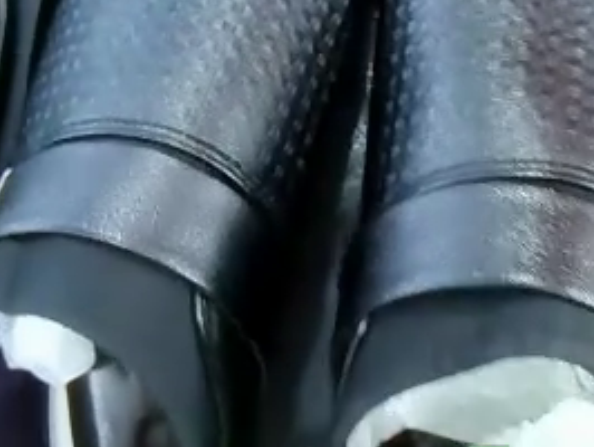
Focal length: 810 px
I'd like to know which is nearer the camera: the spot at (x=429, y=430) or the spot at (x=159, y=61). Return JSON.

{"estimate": "spot at (x=429, y=430)"}

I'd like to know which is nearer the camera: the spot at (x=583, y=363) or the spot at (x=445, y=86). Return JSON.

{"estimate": "spot at (x=583, y=363)"}

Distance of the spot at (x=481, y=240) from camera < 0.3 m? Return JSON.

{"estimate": true}

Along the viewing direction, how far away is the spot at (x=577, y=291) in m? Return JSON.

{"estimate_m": 0.130}

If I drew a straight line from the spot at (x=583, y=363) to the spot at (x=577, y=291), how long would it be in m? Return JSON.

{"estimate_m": 0.012}

